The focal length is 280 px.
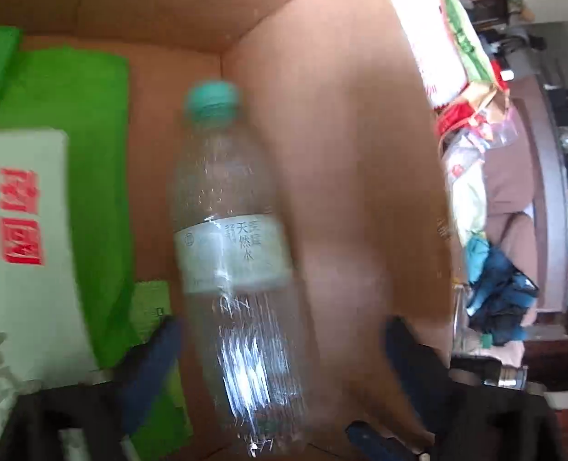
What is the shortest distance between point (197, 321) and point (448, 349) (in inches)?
4.95

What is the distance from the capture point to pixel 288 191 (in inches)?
6.79

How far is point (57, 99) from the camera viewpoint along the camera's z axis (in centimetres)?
10.9

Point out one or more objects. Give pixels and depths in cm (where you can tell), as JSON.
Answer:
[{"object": "white tissue pack", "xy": [8, 246]}, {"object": "green fabric bag", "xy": [68, 100], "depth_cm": 11.5}, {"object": "cardboard box", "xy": [329, 131], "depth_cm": 14.7}, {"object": "clear water bottle", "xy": [237, 263]}]

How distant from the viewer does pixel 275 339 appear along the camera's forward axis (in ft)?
0.442

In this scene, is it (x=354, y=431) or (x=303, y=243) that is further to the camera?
(x=303, y=243)

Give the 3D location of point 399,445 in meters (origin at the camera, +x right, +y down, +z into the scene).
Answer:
(0.064, 0.116, 0.111)

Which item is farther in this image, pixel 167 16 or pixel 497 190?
pixel 497 190

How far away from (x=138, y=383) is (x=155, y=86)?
0.186 meters

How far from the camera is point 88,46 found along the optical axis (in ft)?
0.419

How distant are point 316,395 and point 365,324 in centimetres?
7.3

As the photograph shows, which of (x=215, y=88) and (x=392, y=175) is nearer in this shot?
(x=392, y=175)

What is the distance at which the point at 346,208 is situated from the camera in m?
0.146

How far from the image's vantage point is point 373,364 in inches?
5.58

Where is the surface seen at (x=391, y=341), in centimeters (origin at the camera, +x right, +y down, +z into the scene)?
(3.8, 3.9, 9.0)

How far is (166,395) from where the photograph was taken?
0.501 ft

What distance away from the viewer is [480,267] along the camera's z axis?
1.042m

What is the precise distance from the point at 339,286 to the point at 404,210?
2.22 inches
